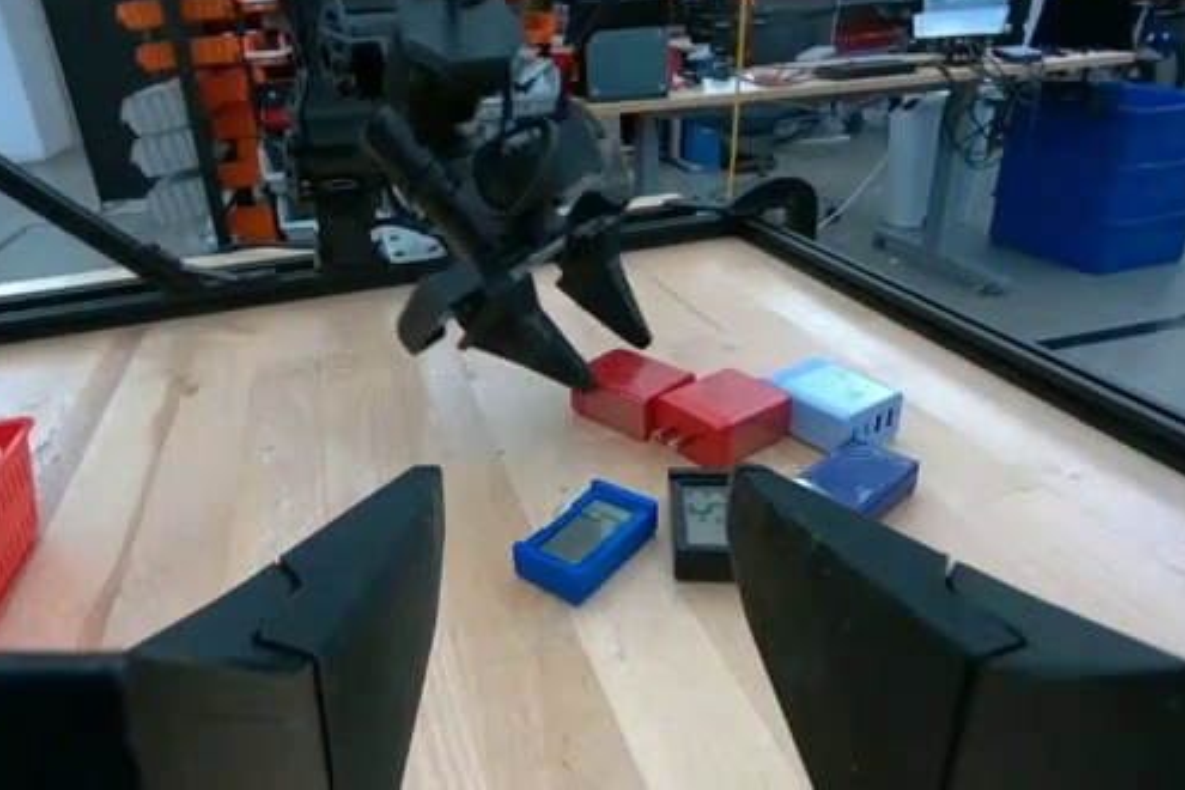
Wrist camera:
A grasp on the blue block @ (848,408) requires a jaw opening of about 6.6 cm.
Relative to the camera, the red block @ (635,379) sits at a depth of 43.3 cm.
Looking through the camera, the blue block @ (848,408) is about 38.3 cm away.
